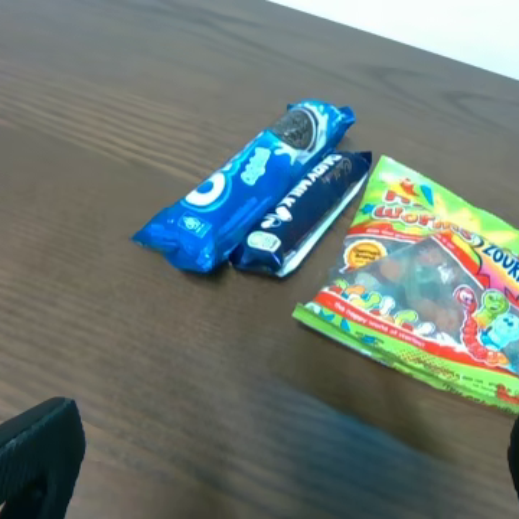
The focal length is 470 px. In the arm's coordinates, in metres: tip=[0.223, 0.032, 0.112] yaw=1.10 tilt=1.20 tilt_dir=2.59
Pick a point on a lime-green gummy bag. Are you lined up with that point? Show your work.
Lime-green gummy bag: pixel (434, 281)
Where the gripper would land if lowered straight down: below the picture
Error right in the picture ≈ 0.106 m
Error up in the picture ≈ 0.136 m
Picture right, in the arm's axes = (cos(yaw), sin(yaw)) = (cos(1.10), sin(1.10)) = (0.454, 0.891)
Picture up, in the arm's axes = (-sin(yaw), cos(yaw)) = (-0.891, 0.454)
Move = error right · picture right + error up · picture up = 0.106 · (0.454, 0.891) + 0.136 · (-0.891, 0.454) = (-0.073, 0.156) m
Target = tip + move = (0.223, 0.032) + (-0.073, 0.156) = (0.150, 0.188) m
Length of the move = √((-0.073)² + 0.156²) = 0.172 m
Lined up (within 0.02 m)? 0.172 ≥ 0.02, so no
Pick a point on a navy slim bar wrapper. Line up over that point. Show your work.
Navy slim bar wrapper: pixel (297, 216)
Where the gripper would land if lowered straight down: below the picture
Error right in the picture ≈ 0.024 m
Error up in the picture ≈ 0.171 m
Picture right, in the arm's axes = (cos(yaw), sin(yaw)) = (cos(1.10), sin(1.10)) = (0.454, 0.891)
Picture up, in the arm's axes = (-sin(yaw), cos(yaw)) = (-0.891, 0.454)
Move = error right · picture right + error up · picture up = 0.024 · (0.454, 0.891) + 0.171 · (-0.891, 0.454) = (-0.141, 0.099) m
Target = tip + move = (0.223, 0.032) + (-0.141, 0.099) = (0.082, 0.131) m
Length of the move = √((-0.141)² + 0.099²) = 0.172 m
Already lined up (within 0.02 m)? 0.172 ≥ 0.02, so no
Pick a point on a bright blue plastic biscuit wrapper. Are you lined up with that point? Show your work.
Bright blue plastic biscuit wrapper: pixel (240, 182)
Where the gripper would land if lowered straight down: below the picture
Error right in the picture ≈ -0.013 m
Error up in the picture ≈ 0.176 m
Picture right, in the arm's axes = (cos(yaw), sin(yaw)) = (cos(1.10), sin(1.10)) = (0.454, 0.891)
Picture up, in the arm's axes = (-sin(yaw), cos(yaw)) = (-0.891, 0.454)
Move = error right · picture right + error up · picture up = -0.013 · (0.454, 0.891) + 0.176 · (-0.891, 0.454) = (-0.163, 0.068) m
Target = tip + move = (0.223, 0.032) + (-0.163, 0.068) = (0.060, 0.100) m
Length of the move = √((-0.163)² + 0.068²) = 0.177 m
Lined up (within 0.02 m)? 0.177 ≥ 0.02, so no
